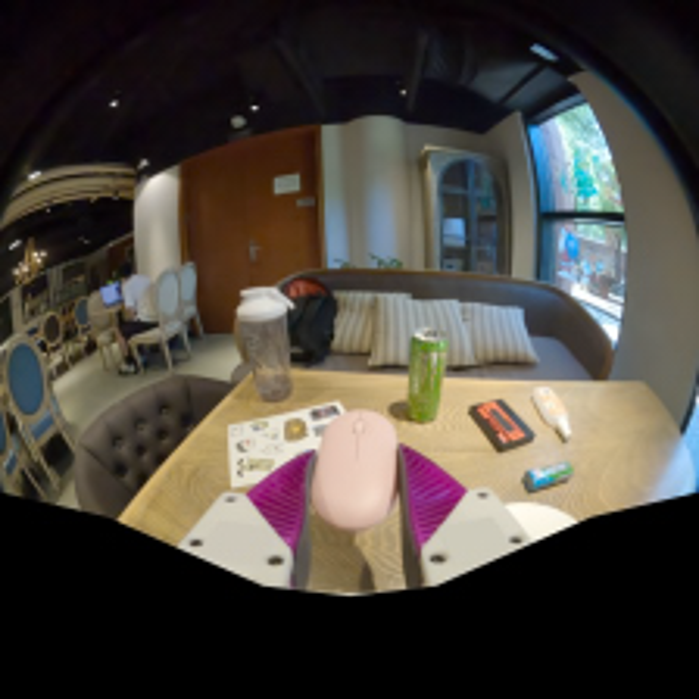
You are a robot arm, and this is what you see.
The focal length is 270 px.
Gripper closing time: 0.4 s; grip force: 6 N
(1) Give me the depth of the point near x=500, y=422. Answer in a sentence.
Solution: The distance between the camera and the point near x=500, y=422 comes out to 39.5 cm.
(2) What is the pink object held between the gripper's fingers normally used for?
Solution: Moving a computer's cursor
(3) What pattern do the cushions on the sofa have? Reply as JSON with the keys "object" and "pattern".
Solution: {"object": "cushions", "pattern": "striped"}
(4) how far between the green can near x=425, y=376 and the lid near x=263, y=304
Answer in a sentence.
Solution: The lid near x=263, y=304 lies at a distance from the green can near x=425, y=376 of about 29.5 cm.
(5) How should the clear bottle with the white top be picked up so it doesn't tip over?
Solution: Grip its body and keep it upright
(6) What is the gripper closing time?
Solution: The gripper closing time is 0.4 s.
